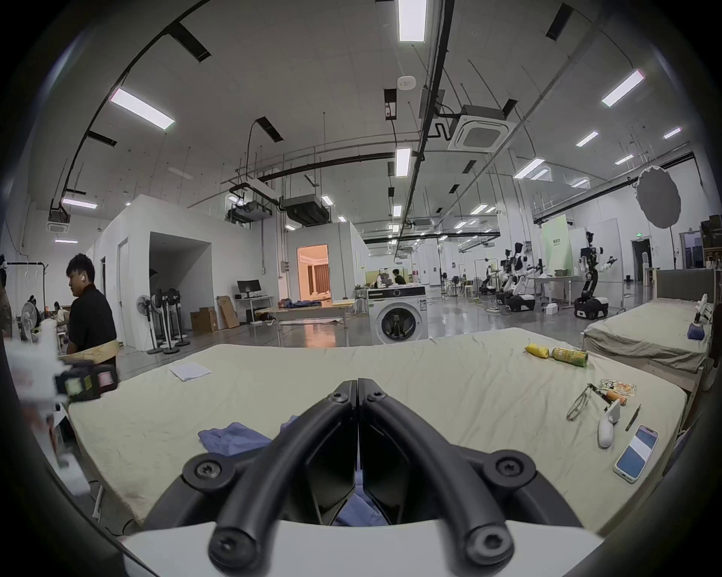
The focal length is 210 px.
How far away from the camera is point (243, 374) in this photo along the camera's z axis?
775mm

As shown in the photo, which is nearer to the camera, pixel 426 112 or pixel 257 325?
pixel 426 112

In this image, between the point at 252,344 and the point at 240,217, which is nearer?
the point at 252,344

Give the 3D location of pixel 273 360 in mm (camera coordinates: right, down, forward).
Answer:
(-434, 355, 970)

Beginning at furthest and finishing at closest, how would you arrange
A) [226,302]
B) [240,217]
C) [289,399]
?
[240,217], [226,302], [289,399]

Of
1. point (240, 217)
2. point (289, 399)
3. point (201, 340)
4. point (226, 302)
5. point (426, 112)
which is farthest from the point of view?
point (240, 217)

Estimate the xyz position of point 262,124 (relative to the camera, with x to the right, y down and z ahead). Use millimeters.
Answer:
(-2612, -4344, 4140)

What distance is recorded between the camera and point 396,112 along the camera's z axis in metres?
4.331

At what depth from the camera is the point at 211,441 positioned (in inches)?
13.44

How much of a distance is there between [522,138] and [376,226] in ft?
22.878

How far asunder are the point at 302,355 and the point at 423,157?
16.186 ft

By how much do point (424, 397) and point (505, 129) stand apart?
413.2 cm

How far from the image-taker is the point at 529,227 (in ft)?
18.164

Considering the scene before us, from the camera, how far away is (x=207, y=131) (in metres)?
3.648

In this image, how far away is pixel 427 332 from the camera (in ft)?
6.843

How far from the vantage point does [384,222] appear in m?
9.392

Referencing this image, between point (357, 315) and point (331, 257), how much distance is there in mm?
2282

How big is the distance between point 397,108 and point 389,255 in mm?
5304

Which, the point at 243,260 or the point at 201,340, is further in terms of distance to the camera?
the point at 243,260

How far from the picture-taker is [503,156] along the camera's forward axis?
5621 mm

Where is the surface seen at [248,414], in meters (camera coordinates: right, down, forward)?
(-0.326, 0.362, 0.494)

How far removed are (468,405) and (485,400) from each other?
0.057 metres

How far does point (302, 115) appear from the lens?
4123mm
